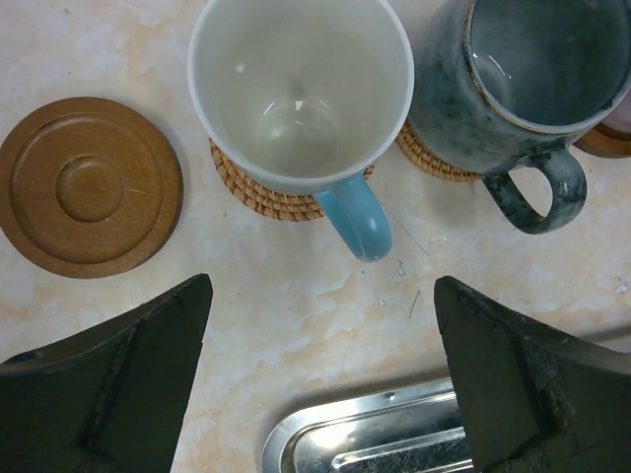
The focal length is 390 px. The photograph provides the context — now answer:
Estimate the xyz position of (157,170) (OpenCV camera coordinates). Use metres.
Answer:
(-0.099, -0.040, 0.233)

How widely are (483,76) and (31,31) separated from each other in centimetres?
28.3

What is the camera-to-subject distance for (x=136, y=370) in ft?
0.299

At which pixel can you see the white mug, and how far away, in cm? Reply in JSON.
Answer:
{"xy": [297, 89], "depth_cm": 21.8}

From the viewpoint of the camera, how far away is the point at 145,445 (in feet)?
0.313

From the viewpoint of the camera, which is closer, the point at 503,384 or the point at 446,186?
the point at 503,384

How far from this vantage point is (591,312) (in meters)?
0.259

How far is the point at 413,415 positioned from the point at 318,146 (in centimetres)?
18.3

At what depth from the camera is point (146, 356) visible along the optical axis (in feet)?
0.315

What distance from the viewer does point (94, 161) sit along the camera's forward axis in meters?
0.233

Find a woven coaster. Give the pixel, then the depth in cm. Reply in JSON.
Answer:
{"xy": [251, 192], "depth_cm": 24.0}

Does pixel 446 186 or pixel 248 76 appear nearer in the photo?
pixel 248 76

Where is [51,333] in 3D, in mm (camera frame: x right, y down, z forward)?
(-168, 60, 238)

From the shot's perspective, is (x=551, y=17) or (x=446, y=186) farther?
(x=446, y=186)

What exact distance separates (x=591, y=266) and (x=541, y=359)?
0.753ft

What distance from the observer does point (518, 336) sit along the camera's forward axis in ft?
0.287

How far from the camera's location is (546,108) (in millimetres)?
216

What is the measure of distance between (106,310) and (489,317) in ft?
0.747

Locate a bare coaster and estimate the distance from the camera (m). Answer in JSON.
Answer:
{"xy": [92, 186], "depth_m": 0.233}

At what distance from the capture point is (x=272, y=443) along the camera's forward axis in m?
0.240
